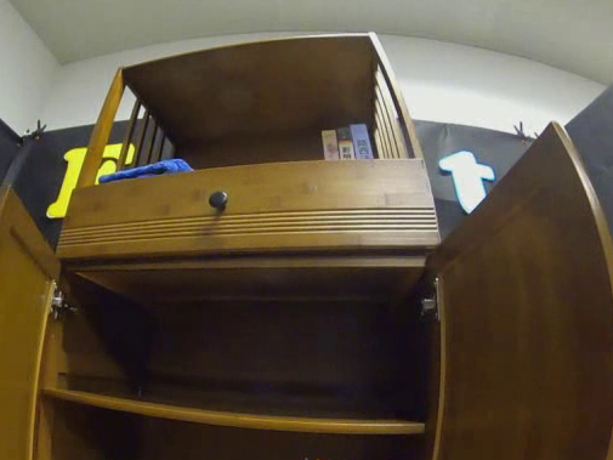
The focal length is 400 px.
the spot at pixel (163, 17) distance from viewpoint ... 195.6 cm
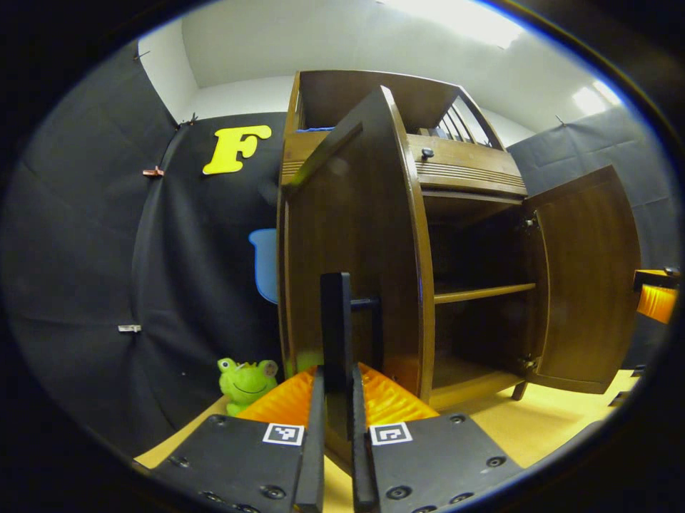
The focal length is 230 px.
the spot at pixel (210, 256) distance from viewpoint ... 78.7 cm
